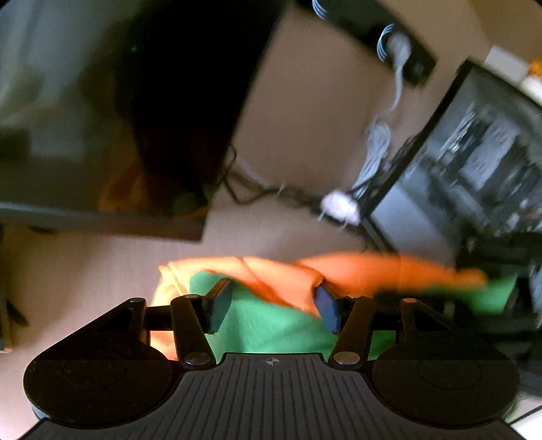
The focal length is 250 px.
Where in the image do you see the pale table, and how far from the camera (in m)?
(85, 271), 0.194 m

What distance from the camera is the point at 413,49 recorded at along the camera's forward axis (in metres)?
0.299

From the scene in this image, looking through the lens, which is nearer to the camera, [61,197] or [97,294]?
[61,197]

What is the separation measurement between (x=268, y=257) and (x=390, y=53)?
0.341 m

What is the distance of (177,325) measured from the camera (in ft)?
0.248

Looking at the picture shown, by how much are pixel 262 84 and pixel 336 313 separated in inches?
12.28

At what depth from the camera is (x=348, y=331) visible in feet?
0.245

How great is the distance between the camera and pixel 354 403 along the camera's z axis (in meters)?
0.044

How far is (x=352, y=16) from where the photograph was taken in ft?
0.806

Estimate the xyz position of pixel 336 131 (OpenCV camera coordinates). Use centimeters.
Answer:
(11.0, -16.1, 41.1)

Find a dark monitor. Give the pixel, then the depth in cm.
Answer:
[176, 102], 12.2 cm

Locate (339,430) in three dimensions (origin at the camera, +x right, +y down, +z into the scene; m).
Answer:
(0.013, 0.042, 0.037)

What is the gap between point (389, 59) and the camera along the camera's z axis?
11.41 inches

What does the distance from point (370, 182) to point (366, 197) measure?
1.20 inches

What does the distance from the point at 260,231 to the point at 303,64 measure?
24.6cm

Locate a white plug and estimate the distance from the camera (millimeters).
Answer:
(339, 203), 443 millimeters

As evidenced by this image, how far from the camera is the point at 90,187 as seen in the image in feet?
0.423

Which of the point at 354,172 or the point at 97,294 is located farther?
the point at 354,172

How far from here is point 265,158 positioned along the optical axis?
404 mm

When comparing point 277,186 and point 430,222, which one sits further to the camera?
point 277,186
